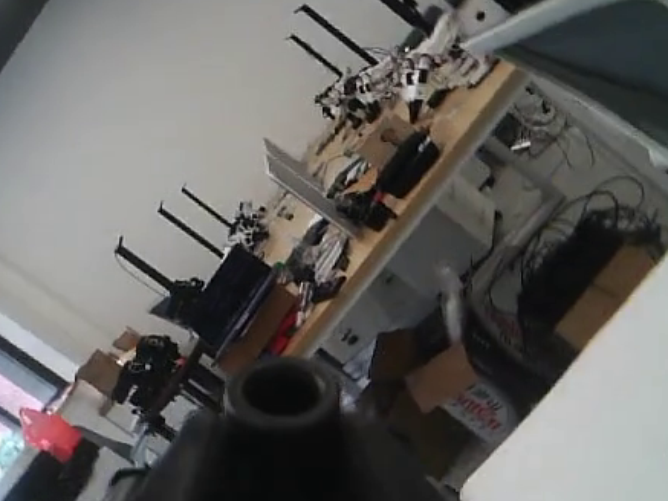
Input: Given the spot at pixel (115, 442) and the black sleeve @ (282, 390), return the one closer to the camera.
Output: black sleeve @ (282, 390)
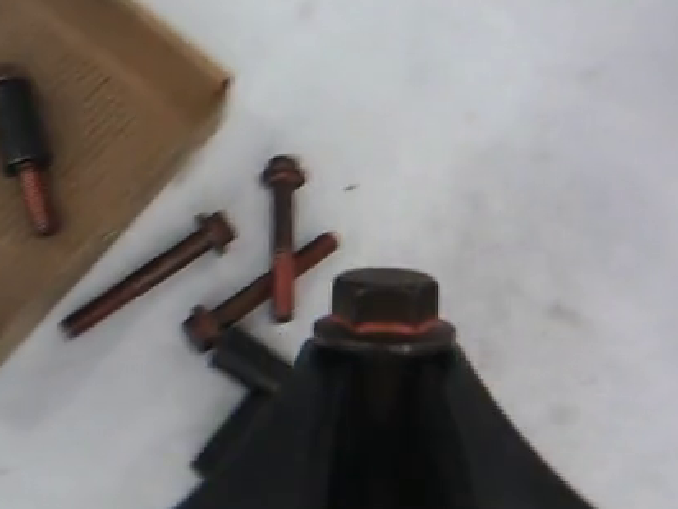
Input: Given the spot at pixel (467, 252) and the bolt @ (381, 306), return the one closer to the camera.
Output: bolt @ (381, 306)
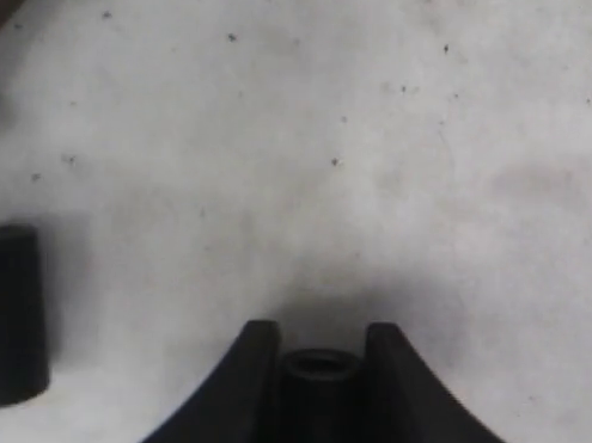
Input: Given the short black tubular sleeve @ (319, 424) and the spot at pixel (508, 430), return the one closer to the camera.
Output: short black tubular sleeve @ (319, 424)
